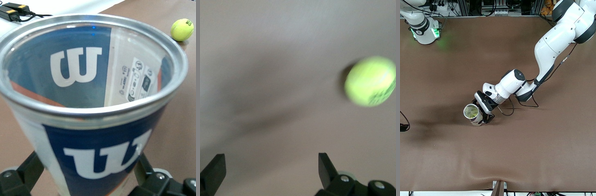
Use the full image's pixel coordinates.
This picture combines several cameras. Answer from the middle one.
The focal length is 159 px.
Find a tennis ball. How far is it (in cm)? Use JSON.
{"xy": [371, 81], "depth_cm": 22.5}
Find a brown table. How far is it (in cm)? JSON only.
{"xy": [212, 49], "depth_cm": 25.7}
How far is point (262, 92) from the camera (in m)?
0.28
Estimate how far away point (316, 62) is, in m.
0.27
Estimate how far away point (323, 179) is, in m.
0.13
